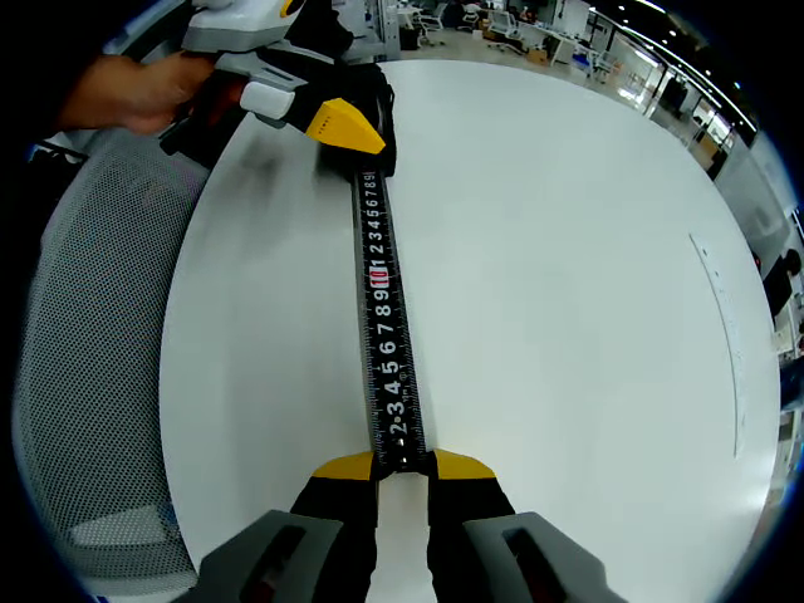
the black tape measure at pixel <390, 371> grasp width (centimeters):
2.2
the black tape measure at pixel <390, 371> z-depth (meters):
0.118
